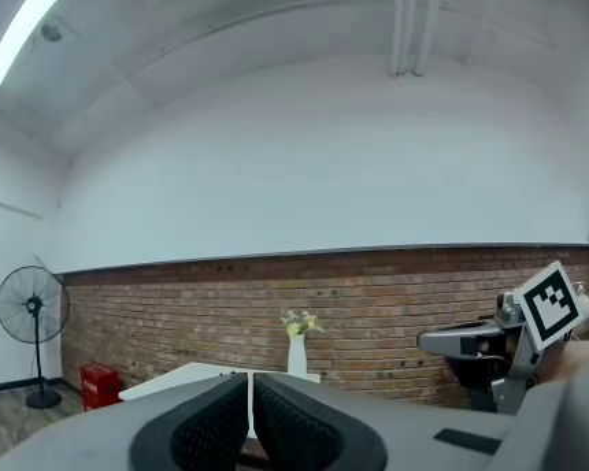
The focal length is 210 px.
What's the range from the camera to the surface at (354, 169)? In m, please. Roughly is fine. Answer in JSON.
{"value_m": 1.2}
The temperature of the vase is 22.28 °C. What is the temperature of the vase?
The temperature of the vase is 22.28 °C.
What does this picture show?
A wide view of a room with a white upper wall above a brick lower section, a black fan on a stand, a red box on the floor, flowers in a white vase, and gripper fingers in the foreground.
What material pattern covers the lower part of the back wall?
Brick
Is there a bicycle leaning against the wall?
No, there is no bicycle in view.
